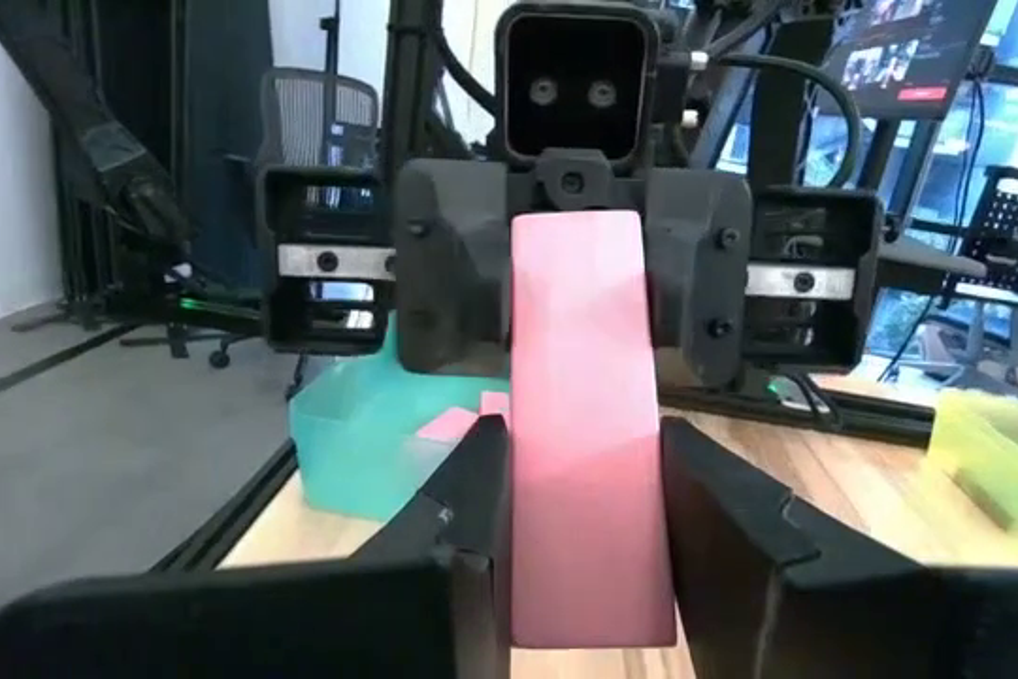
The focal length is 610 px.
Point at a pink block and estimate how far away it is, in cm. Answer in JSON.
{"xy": [591, 549], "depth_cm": 8.6}
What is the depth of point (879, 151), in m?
1.326
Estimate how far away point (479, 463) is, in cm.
8.4
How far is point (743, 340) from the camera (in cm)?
19.3
